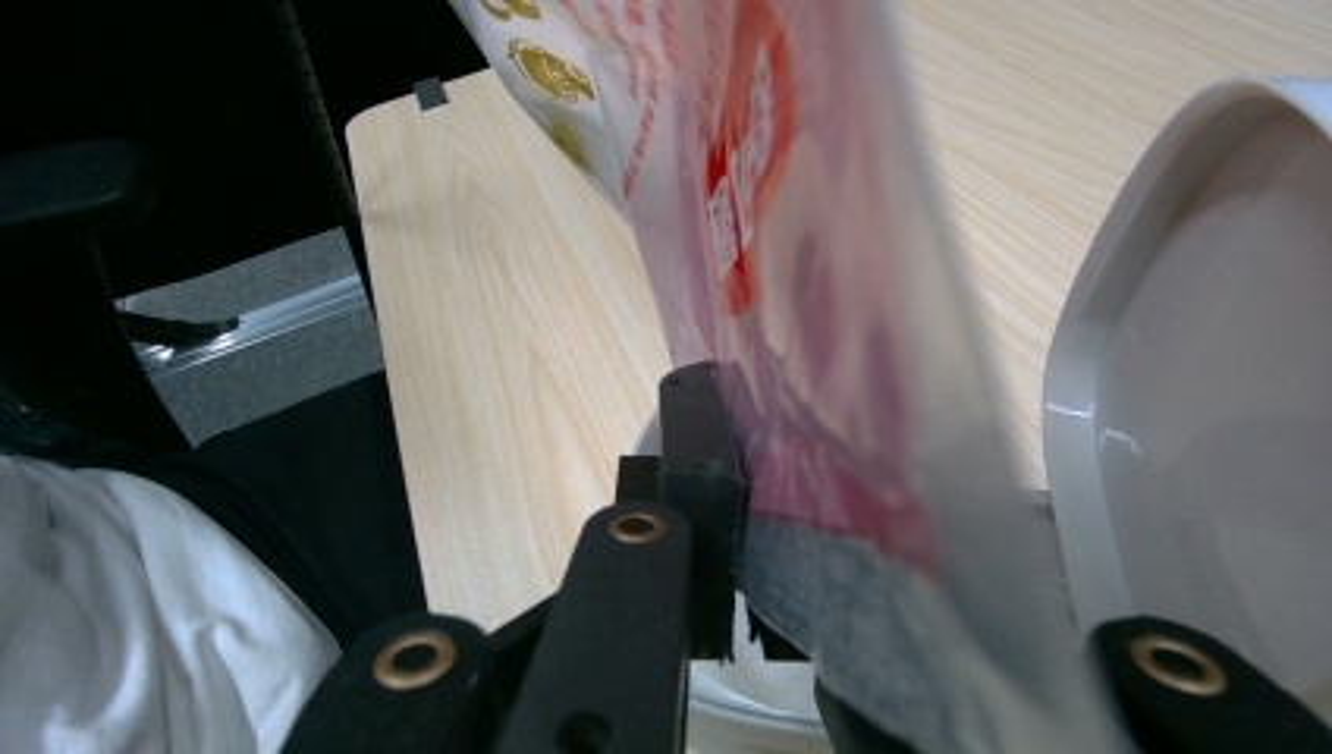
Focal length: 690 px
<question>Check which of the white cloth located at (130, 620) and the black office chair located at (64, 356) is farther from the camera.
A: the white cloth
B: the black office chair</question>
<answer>B</answer>
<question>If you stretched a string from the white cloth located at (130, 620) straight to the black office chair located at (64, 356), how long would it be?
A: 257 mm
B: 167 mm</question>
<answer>A</answer>
